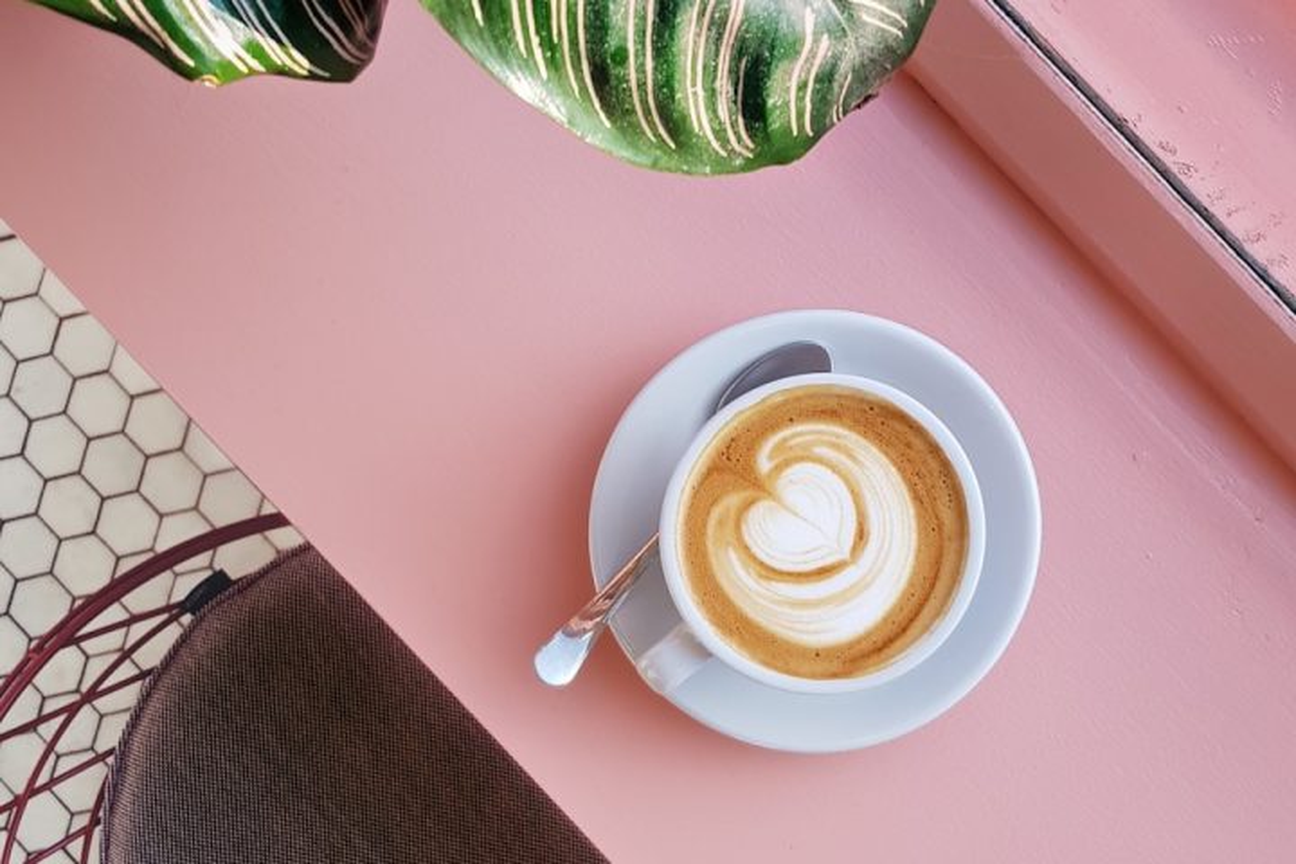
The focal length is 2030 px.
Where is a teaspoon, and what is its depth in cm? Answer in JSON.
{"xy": [618, 587], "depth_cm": 65.9}
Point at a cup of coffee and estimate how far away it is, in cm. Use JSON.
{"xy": [816, 537], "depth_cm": 63.7}
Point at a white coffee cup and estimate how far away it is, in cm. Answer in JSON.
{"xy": [715, 647], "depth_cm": 63.0}
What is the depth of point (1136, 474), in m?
0.69
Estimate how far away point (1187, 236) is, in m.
0.64
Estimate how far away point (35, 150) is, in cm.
71.6
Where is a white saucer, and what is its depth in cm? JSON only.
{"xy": [674, 434], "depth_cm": 68.0}
